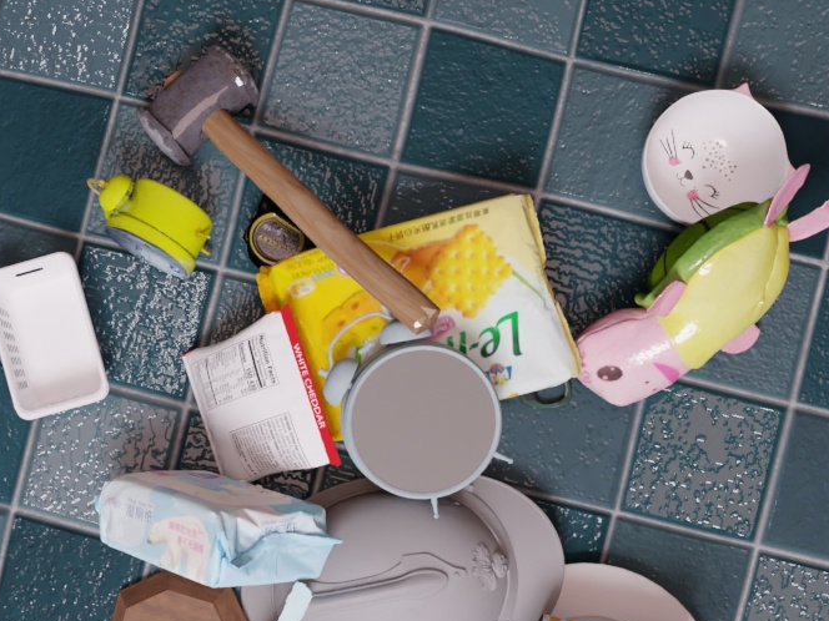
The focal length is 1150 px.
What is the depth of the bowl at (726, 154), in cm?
95.6
